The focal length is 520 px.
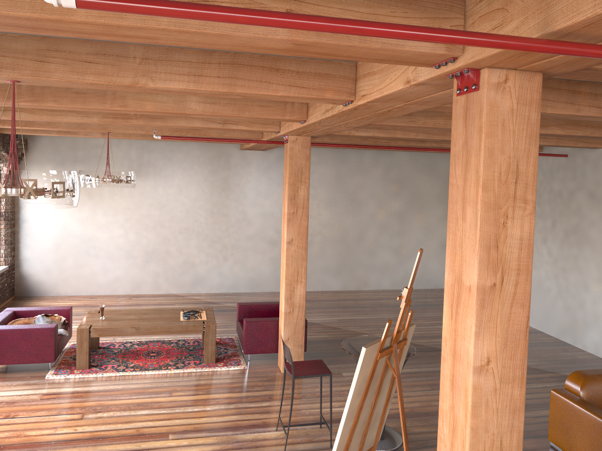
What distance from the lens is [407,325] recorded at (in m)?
3.49

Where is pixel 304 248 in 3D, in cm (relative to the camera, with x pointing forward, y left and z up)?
(673, -4, -60)

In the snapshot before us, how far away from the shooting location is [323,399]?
6.02 m

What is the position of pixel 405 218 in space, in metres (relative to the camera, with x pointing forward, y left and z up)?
(12.07, -2.42, -0.40)

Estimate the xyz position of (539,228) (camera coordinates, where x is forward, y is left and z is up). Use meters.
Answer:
(9.16, -4.19, -0.47)

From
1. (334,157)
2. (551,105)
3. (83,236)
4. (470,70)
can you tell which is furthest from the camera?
(334,157)

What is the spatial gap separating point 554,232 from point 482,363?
7.26m

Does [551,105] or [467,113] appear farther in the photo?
[551,105]

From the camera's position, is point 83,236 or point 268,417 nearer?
point 268,417

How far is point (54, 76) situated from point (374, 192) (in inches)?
362

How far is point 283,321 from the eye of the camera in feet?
22.1

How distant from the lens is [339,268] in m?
11.8

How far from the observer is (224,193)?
11.1m

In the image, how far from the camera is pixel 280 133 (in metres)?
6.55

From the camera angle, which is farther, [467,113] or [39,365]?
[39,365]

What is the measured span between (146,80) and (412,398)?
474 centimetres

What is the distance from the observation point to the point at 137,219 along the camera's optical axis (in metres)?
10.7

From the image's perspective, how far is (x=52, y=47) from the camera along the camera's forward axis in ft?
10.7

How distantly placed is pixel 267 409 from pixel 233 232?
5813mm

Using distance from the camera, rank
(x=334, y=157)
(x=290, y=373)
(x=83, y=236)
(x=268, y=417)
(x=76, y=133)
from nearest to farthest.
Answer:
(x=290, y=373)
(x=268, y=417)
(x=76, y=133)
(x=83, y=236)
(x=334, y=157)

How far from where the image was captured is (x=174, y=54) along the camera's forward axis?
3.43 metres

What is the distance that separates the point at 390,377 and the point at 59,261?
346 inches

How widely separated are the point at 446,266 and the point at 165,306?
26.9 feet
